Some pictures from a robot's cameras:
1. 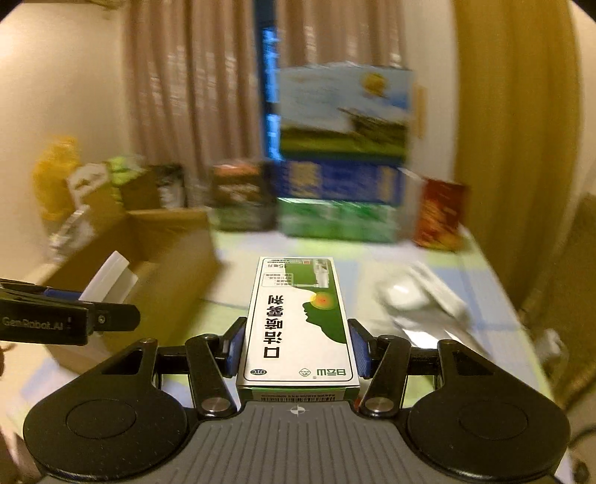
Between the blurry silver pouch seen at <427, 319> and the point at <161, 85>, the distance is one thousand nine hundred seventy-four millimetres.
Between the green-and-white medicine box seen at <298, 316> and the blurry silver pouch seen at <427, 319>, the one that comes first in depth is the green-and-white medicine box.
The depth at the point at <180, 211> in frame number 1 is five hundred eight millimetres.
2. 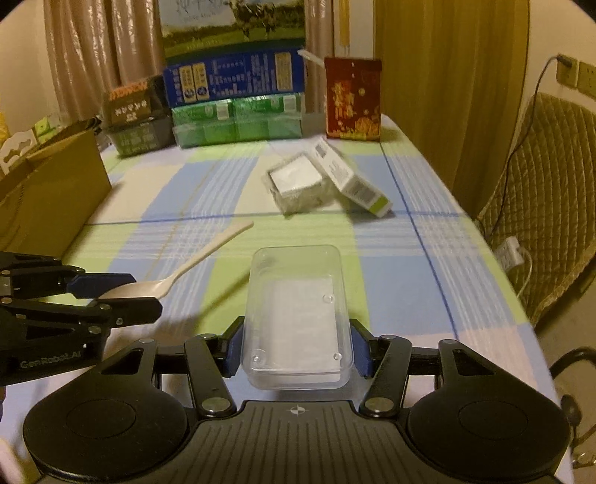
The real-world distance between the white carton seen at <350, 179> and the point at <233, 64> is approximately three hundred fifty-three millimetres.
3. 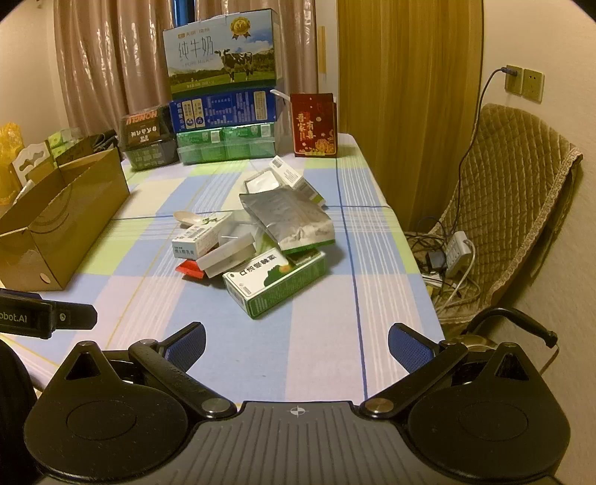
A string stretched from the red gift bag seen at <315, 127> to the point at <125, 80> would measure one thousand five hundred fifty-five millimetres.
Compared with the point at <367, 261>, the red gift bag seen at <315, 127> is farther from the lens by two hundred thirty-three millimetres.
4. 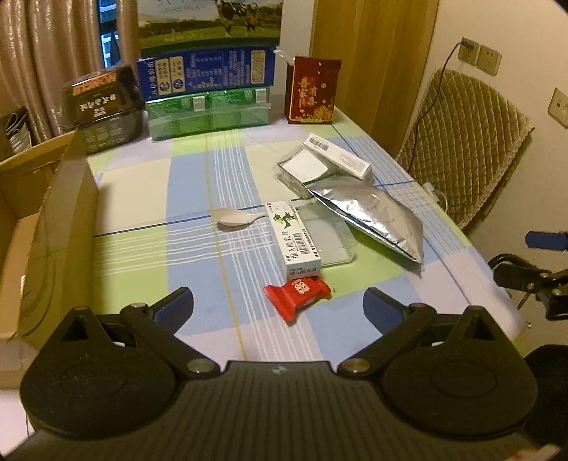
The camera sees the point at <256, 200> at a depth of four hundred four millimetres.
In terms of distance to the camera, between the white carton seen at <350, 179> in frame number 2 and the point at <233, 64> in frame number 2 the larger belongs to the point at <233, 64> in frame number 2.
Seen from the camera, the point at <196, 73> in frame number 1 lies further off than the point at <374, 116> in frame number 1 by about eight hundred sixty-two millimetres.
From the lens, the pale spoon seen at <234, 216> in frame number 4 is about three hundred seventy millimetres away.
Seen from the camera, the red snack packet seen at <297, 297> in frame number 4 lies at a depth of two hundred sixty-nine millimetres.
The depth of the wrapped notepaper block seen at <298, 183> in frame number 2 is three hundred thirty millimetres.
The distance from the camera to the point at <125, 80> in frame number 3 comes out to one thousand two hundred fifty-seven millimetres.
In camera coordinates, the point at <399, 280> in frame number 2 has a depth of two hundred fifty-four millimetres.
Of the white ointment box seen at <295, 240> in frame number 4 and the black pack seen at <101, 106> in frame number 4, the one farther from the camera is the black pack.
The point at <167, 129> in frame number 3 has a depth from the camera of six hundred fifty-one millimetres.
